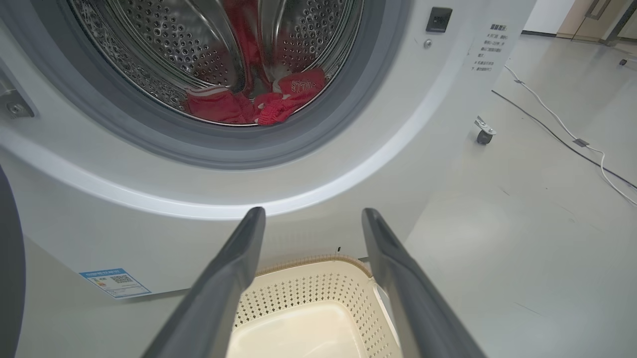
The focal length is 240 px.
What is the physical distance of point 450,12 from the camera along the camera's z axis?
21.8 cm

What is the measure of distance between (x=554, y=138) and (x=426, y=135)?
1141 millimetres

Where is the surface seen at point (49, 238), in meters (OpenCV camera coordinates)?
(-0.337, 0.057, 0.285)

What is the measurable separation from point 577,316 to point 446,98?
589mm

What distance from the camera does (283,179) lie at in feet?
1.054

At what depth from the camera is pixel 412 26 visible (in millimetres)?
222

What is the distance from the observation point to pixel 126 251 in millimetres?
332

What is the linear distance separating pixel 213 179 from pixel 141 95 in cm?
12.3

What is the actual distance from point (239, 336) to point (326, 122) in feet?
1.268

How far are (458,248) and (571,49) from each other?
303.3cm

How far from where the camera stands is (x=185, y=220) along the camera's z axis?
0.311 meters

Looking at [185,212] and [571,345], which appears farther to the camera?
[571,345]

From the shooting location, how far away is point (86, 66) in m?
0.204

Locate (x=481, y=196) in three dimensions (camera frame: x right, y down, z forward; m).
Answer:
(0.495, 0.011, 0.726)

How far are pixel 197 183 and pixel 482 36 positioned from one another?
34.6 centimetres

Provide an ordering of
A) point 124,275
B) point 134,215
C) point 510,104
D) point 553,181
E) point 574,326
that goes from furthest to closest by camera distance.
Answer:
1. point 510,104
2. point 553,181
3. point 574,326
4. point 124,275
5. point 134,215

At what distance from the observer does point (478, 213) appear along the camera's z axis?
0.675 m

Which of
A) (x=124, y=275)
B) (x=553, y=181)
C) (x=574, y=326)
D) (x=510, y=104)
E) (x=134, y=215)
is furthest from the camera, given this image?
(x=510, y=104)

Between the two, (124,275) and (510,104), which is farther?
(510,104)

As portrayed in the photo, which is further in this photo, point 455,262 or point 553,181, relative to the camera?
point 553,181

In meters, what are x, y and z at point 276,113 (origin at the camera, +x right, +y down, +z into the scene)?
(-0.054, -0.104, 0.314)

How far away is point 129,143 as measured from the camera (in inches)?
9.69

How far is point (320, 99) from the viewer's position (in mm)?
295
